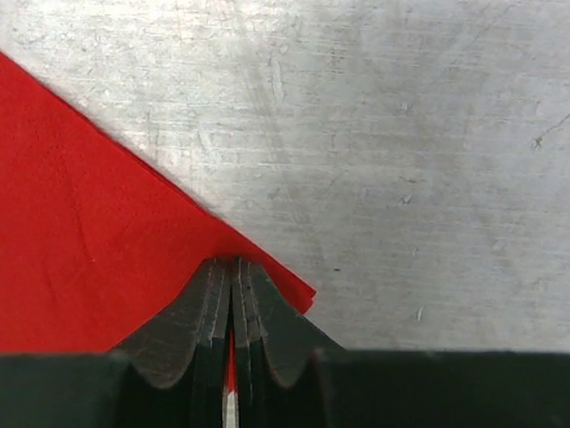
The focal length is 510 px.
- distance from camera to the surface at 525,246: 148 millimeters
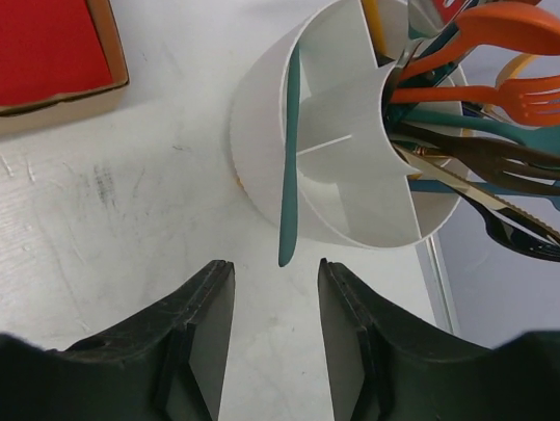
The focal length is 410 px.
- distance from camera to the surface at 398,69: 207 millimeters
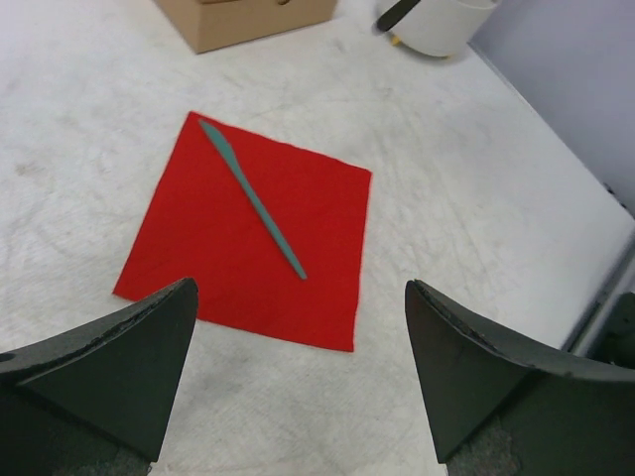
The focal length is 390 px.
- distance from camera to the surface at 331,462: 303 millimeters
